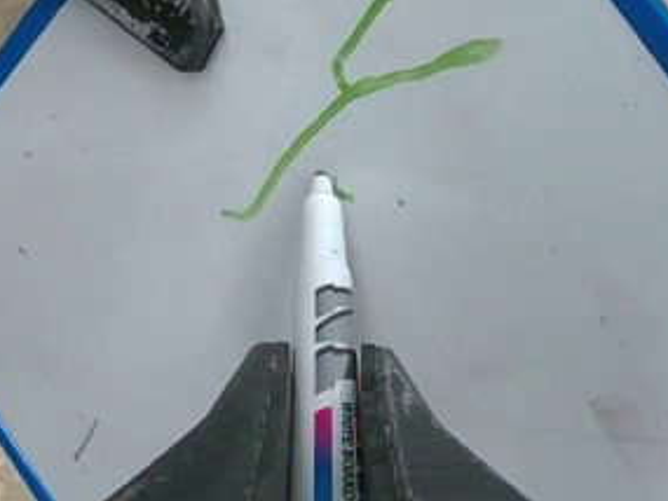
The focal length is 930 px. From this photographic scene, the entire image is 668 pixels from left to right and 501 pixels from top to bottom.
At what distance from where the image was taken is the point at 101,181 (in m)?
0.222

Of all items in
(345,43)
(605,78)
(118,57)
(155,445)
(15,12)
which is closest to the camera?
(605,78)

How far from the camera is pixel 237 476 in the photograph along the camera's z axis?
91mm

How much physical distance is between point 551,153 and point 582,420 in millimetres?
52

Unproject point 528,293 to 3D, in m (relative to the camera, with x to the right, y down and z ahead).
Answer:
(0.037, 0.008, 0.178)

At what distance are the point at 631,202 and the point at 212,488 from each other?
0.106m

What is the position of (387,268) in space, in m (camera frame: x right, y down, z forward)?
(0.011, 0.004, 0.190)

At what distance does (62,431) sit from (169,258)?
0.069 meters

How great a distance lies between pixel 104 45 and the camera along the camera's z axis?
0.689 ft

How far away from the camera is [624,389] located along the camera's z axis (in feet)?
0.570

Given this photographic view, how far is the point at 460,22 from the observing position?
0.560ft

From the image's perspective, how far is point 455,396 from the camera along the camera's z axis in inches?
7.46

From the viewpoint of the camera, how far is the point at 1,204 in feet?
0.790

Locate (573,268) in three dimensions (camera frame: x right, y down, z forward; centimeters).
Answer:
(4.5, 0.3, 17.3)

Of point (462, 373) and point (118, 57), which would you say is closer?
point (462, 373)

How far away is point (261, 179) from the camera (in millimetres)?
199

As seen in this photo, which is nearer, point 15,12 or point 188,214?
point 188,214

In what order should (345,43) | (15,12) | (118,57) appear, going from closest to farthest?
(345,43), (118,57), (15,12)

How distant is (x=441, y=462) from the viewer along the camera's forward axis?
0.095 m

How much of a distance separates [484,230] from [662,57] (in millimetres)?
45

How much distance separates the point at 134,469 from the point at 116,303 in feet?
0.152

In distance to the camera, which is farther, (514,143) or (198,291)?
(198,291)

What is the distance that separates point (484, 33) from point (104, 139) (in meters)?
0.096
